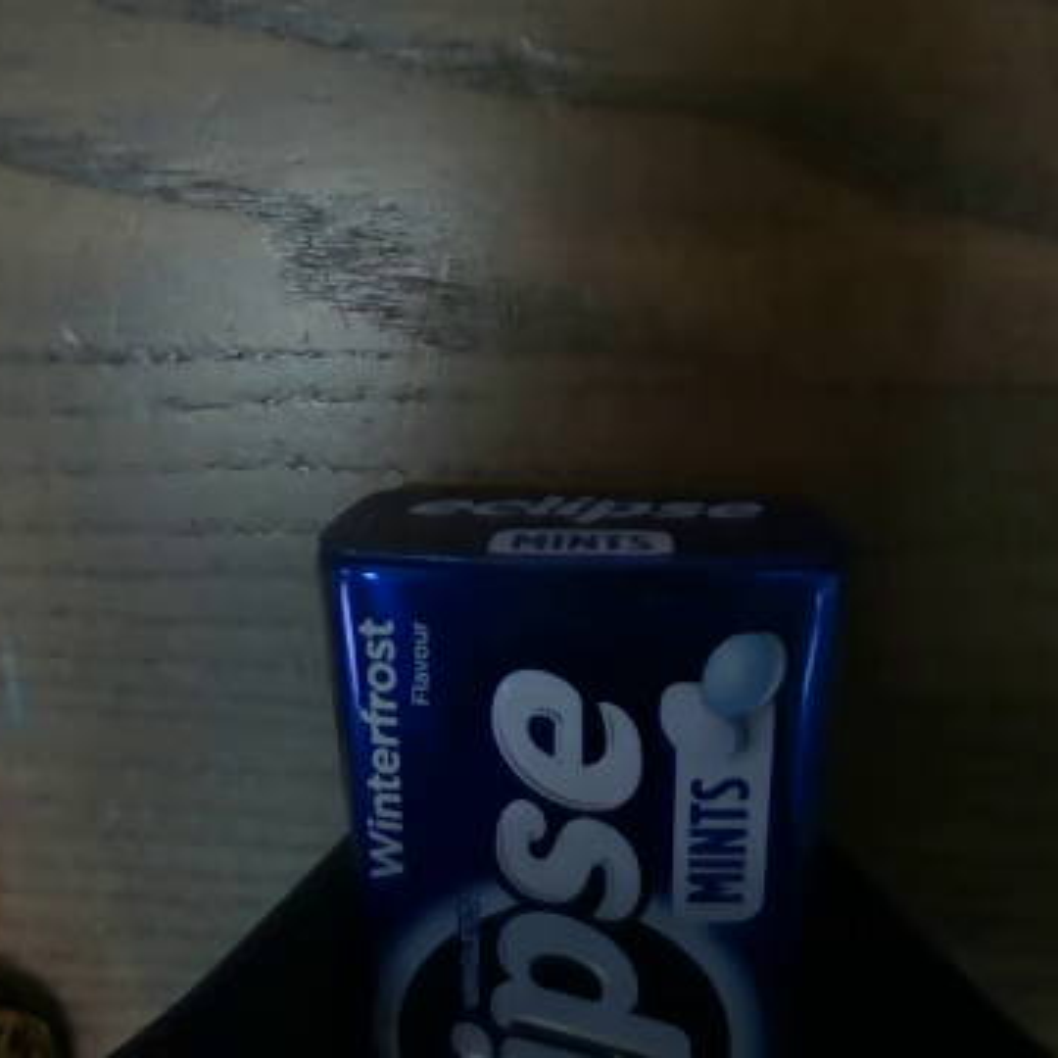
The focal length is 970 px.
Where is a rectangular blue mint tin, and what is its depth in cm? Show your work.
Position in the image: (577, 780)
Endpoints: (345, 772), (821, 772)
Span in pixels = 821 - 345 = 476 px
Physical span ≈ 3.4 cm
Distance = focal length × physical span / span in pixels = 970 × 3.4 / 476 = 6.9 cm
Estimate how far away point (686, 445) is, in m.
0.088
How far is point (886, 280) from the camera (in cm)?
8.4
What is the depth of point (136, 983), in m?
0.104
